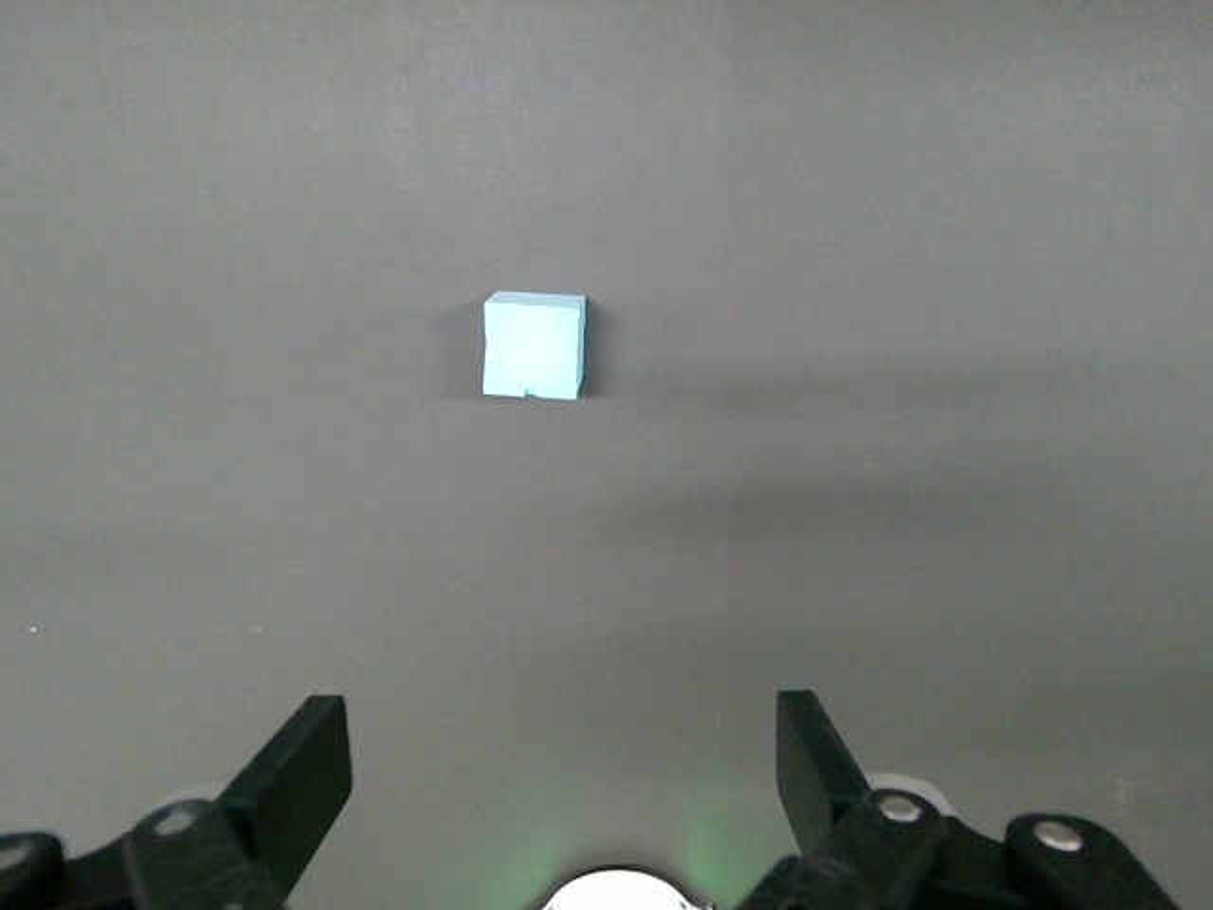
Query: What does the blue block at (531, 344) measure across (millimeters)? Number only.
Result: 65
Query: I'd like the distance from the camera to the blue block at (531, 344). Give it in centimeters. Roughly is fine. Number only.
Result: 47
